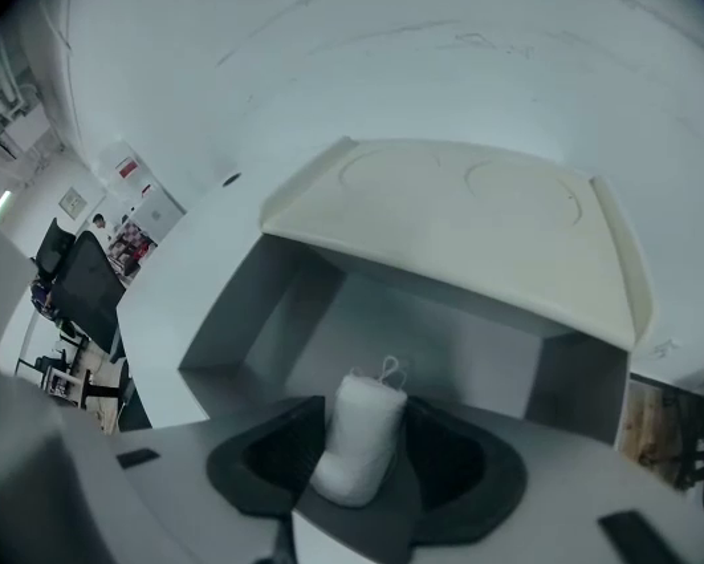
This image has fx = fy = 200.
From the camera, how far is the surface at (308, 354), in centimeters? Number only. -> 14.6
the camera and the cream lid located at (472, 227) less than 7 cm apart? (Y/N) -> N.
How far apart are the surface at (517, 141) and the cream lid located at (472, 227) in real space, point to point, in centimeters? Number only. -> 31.4
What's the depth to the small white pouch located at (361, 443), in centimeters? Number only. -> 8.4
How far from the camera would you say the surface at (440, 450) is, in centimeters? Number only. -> 5.6
